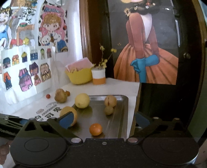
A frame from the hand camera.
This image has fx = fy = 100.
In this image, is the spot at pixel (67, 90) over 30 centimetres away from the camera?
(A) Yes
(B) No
(A)
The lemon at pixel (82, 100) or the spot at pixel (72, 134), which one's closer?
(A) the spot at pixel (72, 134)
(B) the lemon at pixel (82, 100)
(A)
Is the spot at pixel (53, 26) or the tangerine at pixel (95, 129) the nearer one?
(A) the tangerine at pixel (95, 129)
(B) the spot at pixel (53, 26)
(A)
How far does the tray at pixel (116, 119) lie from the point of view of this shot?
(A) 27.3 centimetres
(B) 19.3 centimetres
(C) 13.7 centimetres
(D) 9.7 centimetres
(A)
